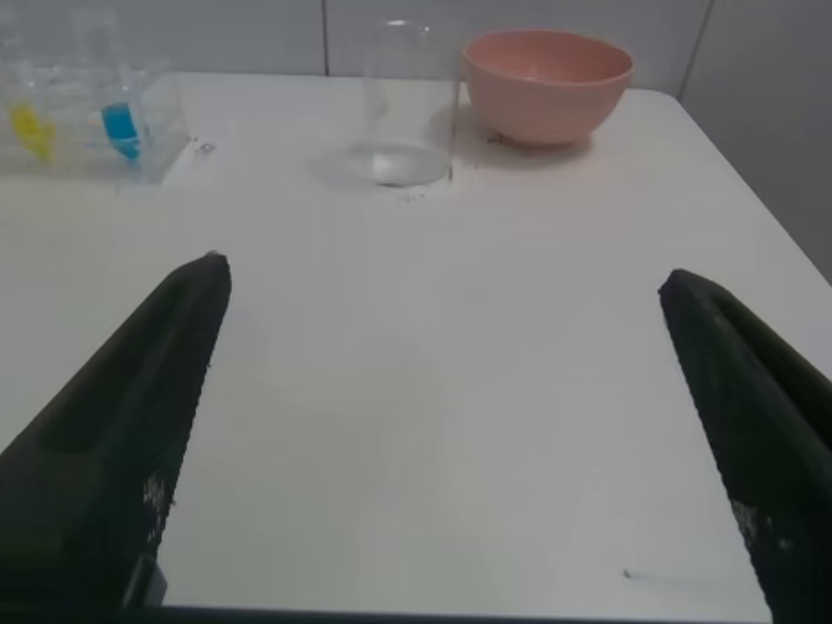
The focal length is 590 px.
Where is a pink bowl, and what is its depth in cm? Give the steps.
Position in the image: (563, 103)
Edges: (468, 88), (624, 88)
Span in pixels = 624 - 468 = 156 px
Actual span: about 12.6 cm
Distance from the camera = focal length * actual span / span in pixels = 590 * 12.6 / 156 = 47.7 cm
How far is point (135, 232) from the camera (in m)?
0.415
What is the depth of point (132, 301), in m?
0.358
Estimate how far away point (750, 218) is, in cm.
44.7
